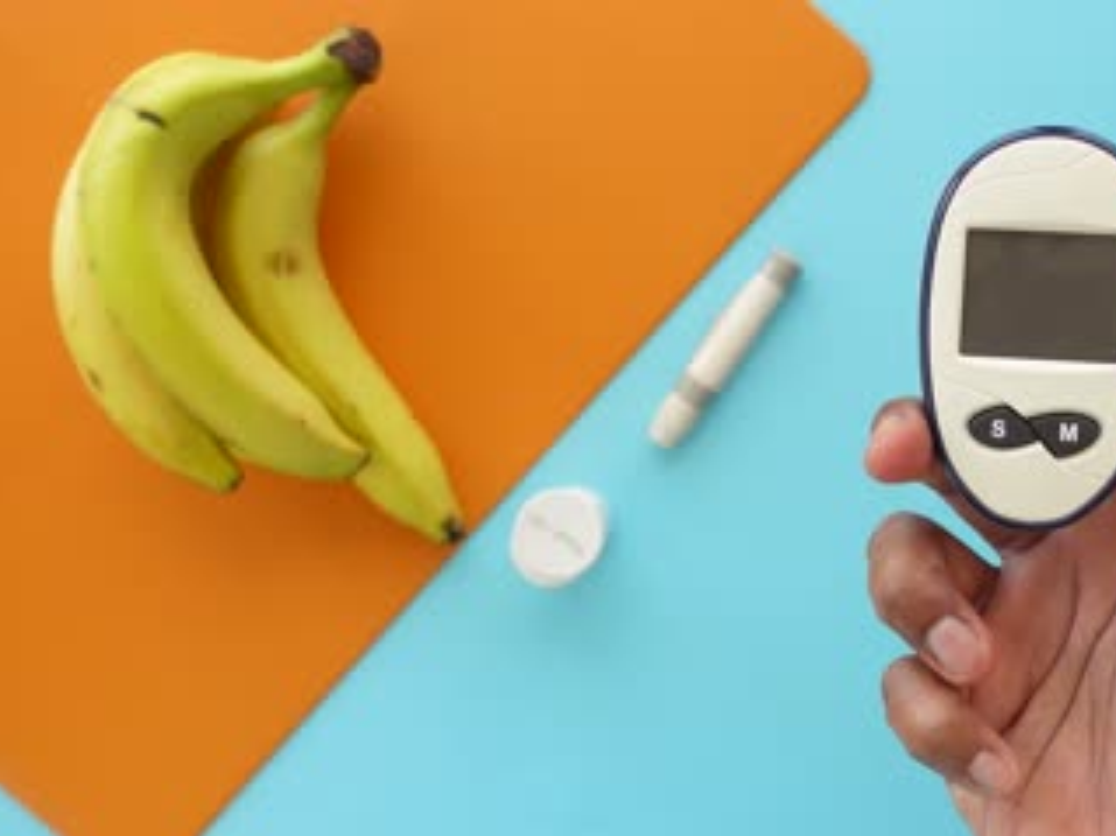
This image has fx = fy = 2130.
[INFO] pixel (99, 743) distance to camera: 73.9cm
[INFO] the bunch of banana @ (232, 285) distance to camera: 70.4cm
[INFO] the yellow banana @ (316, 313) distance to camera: 71.0cm
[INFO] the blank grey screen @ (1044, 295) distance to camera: 56.0cm
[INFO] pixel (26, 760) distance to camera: 73.8cm
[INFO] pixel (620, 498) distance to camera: 72.9cm
